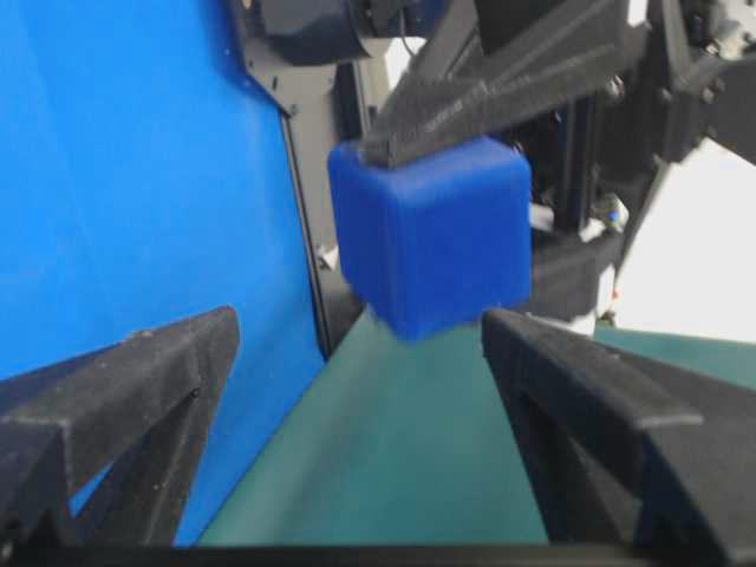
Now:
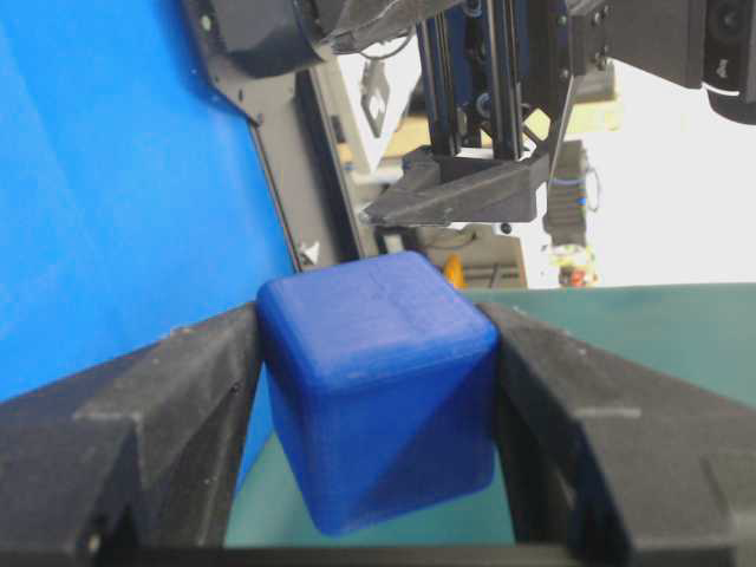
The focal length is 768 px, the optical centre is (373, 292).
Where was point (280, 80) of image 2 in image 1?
[320, 70]
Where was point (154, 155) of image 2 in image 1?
[169, 142]
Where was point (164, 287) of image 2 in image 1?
[163, 288]
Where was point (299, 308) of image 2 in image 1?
moved
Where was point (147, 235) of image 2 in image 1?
[150, 230]
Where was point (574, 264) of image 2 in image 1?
hidden
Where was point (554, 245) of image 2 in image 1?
hidden
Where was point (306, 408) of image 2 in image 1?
moved
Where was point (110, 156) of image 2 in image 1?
[119, 141]
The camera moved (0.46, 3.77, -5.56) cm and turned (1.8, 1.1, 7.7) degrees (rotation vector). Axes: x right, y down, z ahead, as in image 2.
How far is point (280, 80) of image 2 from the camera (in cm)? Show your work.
In image 1: (320, 70)
Lens distortion: small
Without the rotation = (320, 70) rotated by (-1.8, -1.1, -7.7) degrees = (278, 105)
Parallax in y = 105 - 80 = 25 px
Pixels from centre = 105 - 292 = -187 px
Depth = (focal length × move down - pixels from centre × move ahead) / parallax = (768 × 3.77 - (-187) × (-5.56)) / 25 = (2895.36 - 1039.72) / 25 = 1855.64 / 25 = 74.2 cm
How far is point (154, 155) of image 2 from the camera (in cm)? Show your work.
In image 1: (169, 142)
Lens distortion: small
Without the rotation = (169, 142) rotated by (-1.8, -1.1, -7.7) degrees = (138, 196)
Parallax in y = 196 - 155 = 41 px
Pixels from centre = 196 - 292 = -96 px
Depth = (focal length × move down - pixels from centre × move ahead) / parallax = (768 × 3.77 - (-96) × (-5.56)) / 41 = (2895.36 - 533.76) / 41 = 2361.6 / 41 = 57.6 cm
